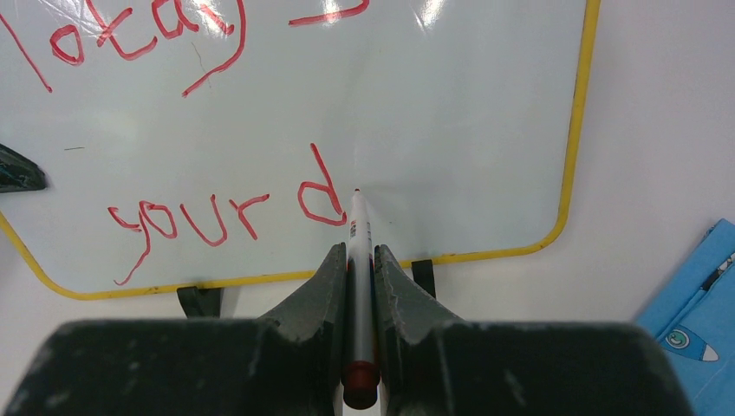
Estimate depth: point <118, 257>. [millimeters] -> 255
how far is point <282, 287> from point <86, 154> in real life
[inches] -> 5.8
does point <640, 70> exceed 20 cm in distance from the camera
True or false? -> true
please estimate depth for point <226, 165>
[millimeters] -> 222
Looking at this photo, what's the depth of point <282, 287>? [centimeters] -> 27.4
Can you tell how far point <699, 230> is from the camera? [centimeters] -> 25.7
